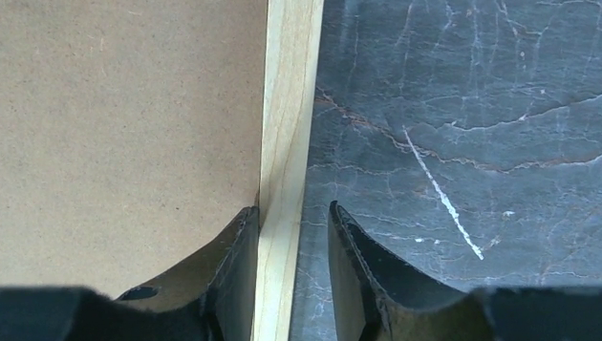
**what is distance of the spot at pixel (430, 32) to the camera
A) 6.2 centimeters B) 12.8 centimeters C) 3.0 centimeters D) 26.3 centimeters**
B) 12.8 centimeters

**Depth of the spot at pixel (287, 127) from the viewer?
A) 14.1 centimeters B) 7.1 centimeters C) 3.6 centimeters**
A) 14.1 centimeters

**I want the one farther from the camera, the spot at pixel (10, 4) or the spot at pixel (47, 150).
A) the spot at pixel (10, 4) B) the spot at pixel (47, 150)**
B) the spot at pixel (47, 150)

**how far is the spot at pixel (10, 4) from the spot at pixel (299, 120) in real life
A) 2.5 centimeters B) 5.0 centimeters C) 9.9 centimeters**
C) 9.9 centimeters

